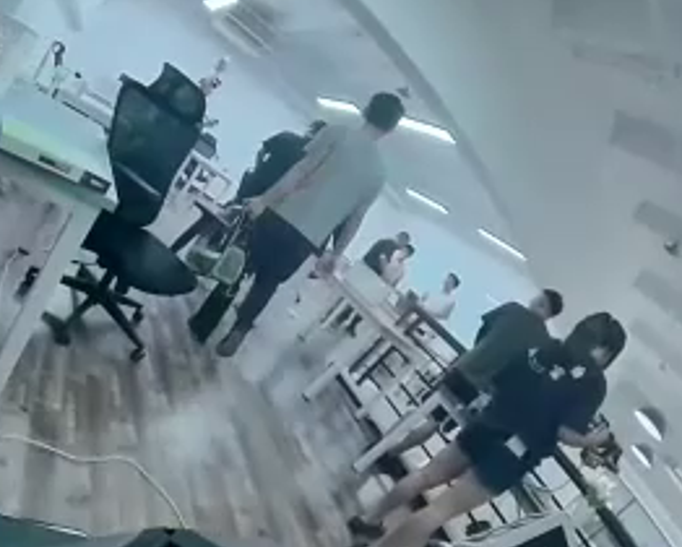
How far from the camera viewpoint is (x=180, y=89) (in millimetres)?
1575

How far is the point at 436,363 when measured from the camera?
339.5 cm

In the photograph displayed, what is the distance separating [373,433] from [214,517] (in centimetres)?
223.0

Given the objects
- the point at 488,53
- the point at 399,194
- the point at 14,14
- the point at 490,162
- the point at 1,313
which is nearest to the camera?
the point at 1,313

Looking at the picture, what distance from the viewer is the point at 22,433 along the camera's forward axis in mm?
791

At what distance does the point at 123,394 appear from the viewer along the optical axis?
1307 millimetres

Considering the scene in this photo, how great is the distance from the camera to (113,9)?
14.441 ft

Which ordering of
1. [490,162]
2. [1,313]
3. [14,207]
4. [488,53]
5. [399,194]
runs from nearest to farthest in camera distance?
1. [1,313]
2. [14,207]
3. [488,53]
4. [490,162]
5. [399,194]

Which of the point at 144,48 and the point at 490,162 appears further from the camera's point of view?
the point at 144,48

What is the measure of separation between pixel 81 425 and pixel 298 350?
2.602 m

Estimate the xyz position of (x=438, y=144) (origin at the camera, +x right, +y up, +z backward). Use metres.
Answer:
(1.272, 1.605, -5.289)

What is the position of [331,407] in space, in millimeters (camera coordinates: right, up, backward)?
(-30, -1009, -2983)

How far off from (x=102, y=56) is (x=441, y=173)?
4614 millimetres

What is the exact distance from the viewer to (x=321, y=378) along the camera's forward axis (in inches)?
108.06

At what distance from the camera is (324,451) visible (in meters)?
2.277

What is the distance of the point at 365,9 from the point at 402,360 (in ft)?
8.946

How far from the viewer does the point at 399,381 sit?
128.55 inches

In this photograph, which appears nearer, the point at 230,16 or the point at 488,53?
the point at 488,53

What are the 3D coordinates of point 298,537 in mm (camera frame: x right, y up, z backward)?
(-98, -1073, -1429)

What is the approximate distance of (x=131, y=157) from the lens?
1.456 meters

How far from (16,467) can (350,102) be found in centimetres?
571.5

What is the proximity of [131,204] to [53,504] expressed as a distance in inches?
46.83

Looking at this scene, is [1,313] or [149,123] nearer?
[1,313]
